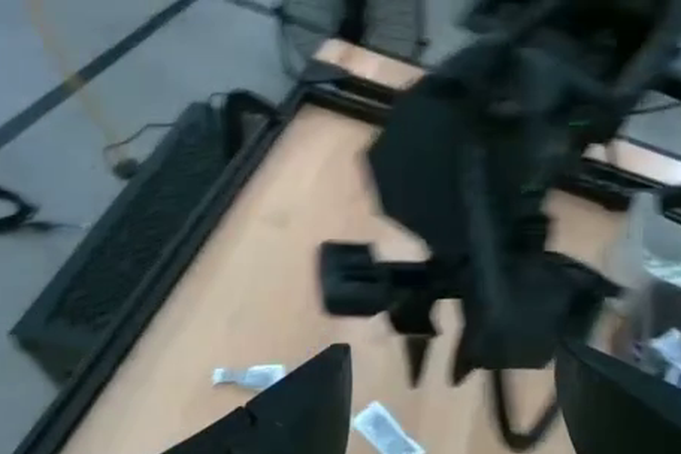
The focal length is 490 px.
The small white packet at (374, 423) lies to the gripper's left.
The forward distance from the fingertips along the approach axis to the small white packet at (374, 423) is 25 cm.
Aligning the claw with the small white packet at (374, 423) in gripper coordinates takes 4 cm left and 21 cm down.
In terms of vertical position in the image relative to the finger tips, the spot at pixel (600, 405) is further down.
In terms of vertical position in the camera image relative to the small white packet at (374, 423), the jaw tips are further up.
